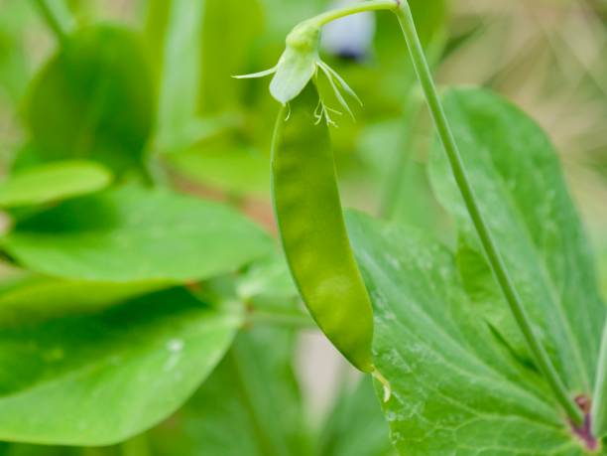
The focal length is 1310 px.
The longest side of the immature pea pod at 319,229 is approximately 4.6 cm.
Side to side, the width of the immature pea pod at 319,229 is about 1.1 cm.
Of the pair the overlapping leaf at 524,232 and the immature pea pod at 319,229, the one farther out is the overlapping leaf.
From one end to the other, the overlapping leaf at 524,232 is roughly 7.0 cm.
